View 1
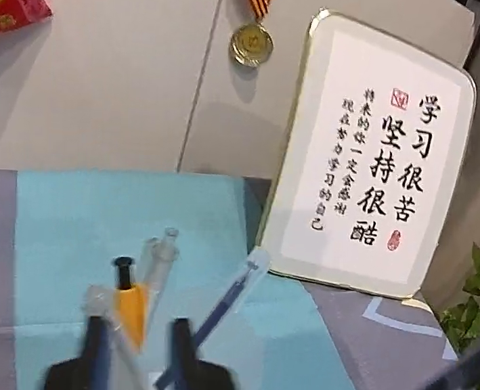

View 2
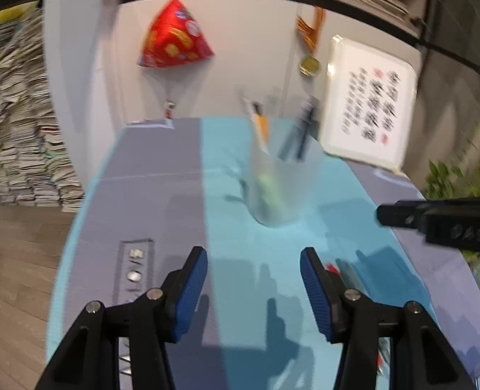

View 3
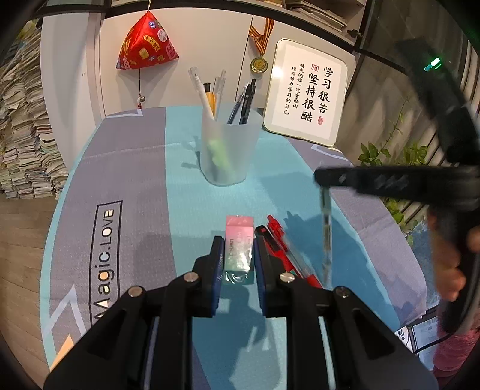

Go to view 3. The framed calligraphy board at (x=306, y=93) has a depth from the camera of 36 cm.
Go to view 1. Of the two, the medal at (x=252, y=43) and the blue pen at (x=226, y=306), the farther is the medal.
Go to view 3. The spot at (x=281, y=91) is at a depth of 35 cm.
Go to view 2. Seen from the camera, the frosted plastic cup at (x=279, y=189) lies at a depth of 21 cm.
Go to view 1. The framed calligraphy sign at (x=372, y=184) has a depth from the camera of 37 cm.
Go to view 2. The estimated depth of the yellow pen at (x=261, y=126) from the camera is 21 cm.
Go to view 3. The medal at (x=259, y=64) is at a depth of 54 cm.
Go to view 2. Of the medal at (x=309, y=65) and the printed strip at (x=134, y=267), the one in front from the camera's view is the printed strip.
